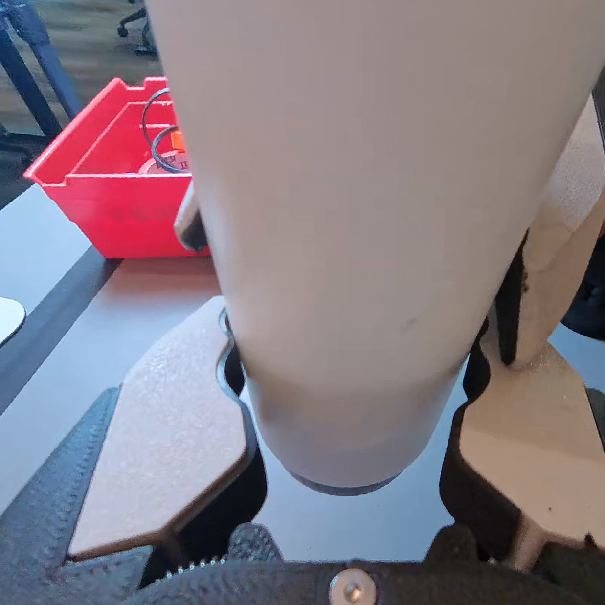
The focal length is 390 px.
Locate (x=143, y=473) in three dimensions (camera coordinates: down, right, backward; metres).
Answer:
(0.030, -0.027, -0.072)

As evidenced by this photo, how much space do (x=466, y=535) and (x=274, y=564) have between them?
29mm

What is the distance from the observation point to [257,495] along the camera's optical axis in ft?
0.250

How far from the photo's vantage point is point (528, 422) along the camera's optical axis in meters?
0.072

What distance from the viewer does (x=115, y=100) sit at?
50.1cm

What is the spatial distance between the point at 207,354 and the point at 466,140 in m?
0.075

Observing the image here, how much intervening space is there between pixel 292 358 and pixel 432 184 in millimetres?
48

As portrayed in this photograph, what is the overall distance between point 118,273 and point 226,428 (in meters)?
0.398

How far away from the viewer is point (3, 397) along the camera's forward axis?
1.132 feet

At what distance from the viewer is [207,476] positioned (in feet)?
0.229

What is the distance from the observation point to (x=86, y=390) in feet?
1.119

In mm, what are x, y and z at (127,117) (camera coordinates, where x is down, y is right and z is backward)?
(-217, -201, -519)

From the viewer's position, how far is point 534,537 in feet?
0.178

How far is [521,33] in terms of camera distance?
4.3 centimetres
